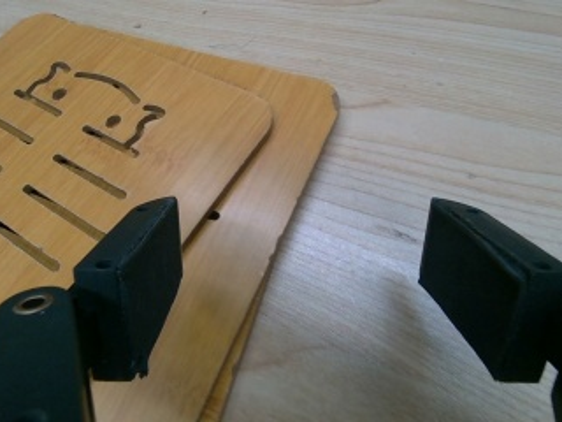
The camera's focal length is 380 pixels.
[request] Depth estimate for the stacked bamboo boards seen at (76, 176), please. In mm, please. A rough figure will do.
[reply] 137 millimetres.
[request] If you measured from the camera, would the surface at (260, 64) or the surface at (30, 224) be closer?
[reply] The surface at (30, 224).
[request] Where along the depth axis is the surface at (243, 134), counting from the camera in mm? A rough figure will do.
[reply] 139 millimetres.
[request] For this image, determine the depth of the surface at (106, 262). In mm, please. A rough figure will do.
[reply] 66 millimetres.
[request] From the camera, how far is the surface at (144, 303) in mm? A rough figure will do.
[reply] 73 millimetres.
